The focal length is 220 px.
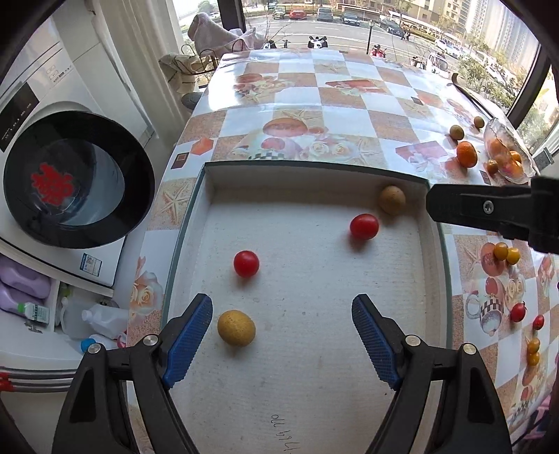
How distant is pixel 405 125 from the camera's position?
237 millimetres

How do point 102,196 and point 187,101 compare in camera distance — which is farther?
point 187,101

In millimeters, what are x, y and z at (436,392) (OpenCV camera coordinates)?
(116, 115, 98)

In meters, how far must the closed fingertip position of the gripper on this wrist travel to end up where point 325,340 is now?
0.06

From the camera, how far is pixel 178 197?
209 mm

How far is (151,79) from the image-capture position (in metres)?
0.61

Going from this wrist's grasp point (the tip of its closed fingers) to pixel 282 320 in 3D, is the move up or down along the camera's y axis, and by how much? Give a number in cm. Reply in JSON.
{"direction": "down", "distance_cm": 2.7}

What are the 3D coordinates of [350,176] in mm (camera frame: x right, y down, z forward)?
(61, -55, 177)

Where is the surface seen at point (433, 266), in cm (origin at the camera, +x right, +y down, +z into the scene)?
(12.8, 2.3, 14.7)

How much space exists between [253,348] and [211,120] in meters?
0.28

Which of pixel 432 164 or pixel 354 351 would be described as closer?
pixel 354 351

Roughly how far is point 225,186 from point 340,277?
13.6cm

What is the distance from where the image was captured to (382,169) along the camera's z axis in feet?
0.54

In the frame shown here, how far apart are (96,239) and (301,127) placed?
72.3 cm

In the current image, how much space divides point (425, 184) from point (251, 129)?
20.6 cm

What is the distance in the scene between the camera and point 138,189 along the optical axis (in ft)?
1.50

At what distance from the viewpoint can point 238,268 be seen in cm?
15.7

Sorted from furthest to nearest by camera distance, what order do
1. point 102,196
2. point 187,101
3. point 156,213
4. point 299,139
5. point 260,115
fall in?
point 187,101 > point 102,196 > point 260,115 > point 299,139 > point 156,213

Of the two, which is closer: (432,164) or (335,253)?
(335,253)

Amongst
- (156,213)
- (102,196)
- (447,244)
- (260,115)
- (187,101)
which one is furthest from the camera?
(187,101)

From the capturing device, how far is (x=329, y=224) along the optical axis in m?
0.18

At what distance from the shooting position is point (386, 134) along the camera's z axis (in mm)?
230

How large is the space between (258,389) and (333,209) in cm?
16.3

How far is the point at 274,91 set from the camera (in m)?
0.28

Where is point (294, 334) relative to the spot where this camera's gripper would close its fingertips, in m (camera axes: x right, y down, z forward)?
(0.010, 0.036, 0.018)

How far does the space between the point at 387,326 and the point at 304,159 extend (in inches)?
7.26

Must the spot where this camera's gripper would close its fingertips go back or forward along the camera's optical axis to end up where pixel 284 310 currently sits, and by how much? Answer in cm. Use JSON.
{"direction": "forward", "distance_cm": 2.6}
